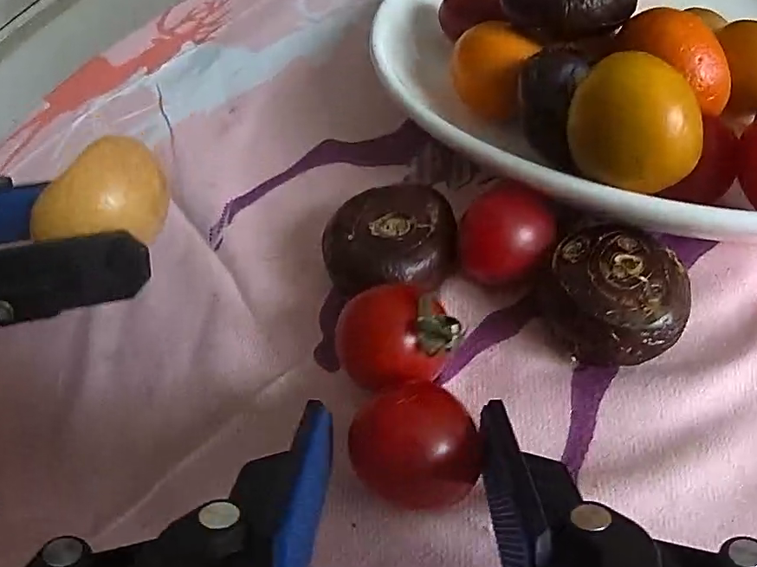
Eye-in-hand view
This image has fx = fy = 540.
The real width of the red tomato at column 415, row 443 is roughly 1.1in.
